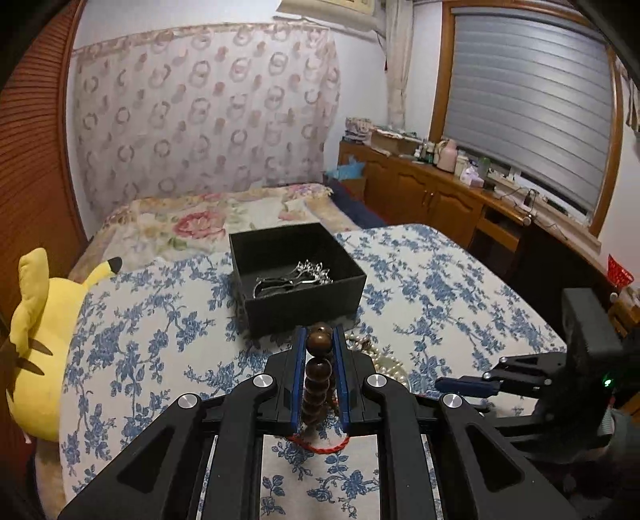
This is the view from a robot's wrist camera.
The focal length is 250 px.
Which is at less depth: the point at (449, 182) or the point at (398, 385)?
A: the point at (398, 385)
B: the point at (449, 182)
Answer: A
Which is at less depth: the point at (498, 137) or the point at (303, 122)?
A: the point at (303, 122)
B: the point at (498, 137)
Answer: B
Which is at less depth: the point at (374, 169) or the point at (320, 482)?
A: the point at (320, 482)
B: the point at (374, 169)
Answer: A
